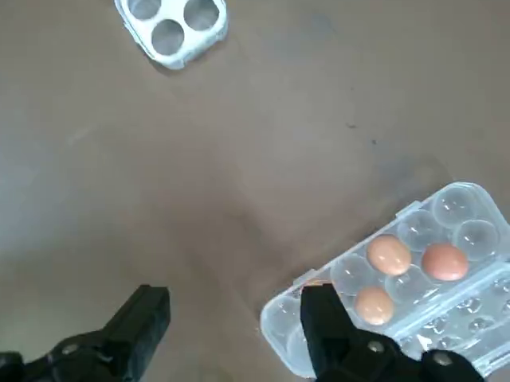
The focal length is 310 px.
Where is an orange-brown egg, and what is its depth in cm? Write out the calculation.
Position in the image: (374, 308)
Edge pixels: (361, 318), (386, 293)
Size in the image = sqrt((386 - 361)**2 + (318 - 293)**2) = 35 px
Real size ~ 4.1 cm
Distance = focal length * real size / size in the image = 310 * 4.1 / 35 = 36.3 cm
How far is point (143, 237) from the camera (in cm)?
39.9
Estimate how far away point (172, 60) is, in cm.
34.5
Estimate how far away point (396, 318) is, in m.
0.373
